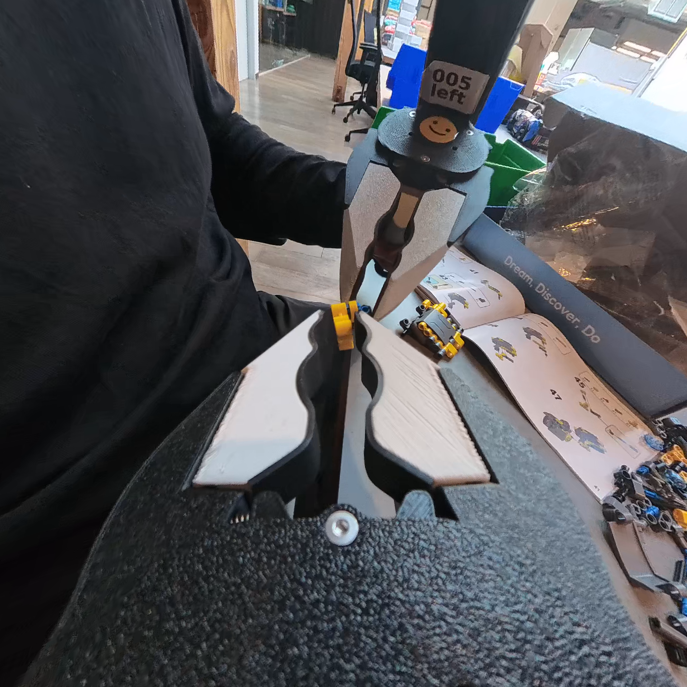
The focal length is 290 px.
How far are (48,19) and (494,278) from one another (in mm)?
411

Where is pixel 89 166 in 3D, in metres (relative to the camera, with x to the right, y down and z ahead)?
(-0.112, -0.078, 0.127)

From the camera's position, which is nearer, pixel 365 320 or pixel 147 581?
pixel 147 581

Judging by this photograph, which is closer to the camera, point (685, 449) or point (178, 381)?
point (178, 381)

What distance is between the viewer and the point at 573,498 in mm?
220

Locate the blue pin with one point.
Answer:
(365, 307)

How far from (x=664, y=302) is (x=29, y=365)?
0.466 meters

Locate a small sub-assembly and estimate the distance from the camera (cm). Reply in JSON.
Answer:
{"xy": [433, 331], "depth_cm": 28.3}

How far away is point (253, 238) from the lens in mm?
370

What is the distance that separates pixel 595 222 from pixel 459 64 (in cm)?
30.5

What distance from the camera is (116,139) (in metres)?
0.140

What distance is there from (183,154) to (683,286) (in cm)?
52.0

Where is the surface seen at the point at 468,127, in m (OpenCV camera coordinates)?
(0.086, -0.148, 0.197)

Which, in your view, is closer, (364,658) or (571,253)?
(364,658)

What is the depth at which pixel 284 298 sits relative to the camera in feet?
1.342

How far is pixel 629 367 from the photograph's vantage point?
29.5cm

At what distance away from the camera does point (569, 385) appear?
0.295m

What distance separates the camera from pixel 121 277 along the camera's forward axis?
137 mm

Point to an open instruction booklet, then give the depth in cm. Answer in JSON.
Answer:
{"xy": [539, 371], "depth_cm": 29.3}

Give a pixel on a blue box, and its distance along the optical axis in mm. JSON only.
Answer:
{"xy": [557, 308], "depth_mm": 347}

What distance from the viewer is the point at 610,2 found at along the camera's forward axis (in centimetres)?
402.3
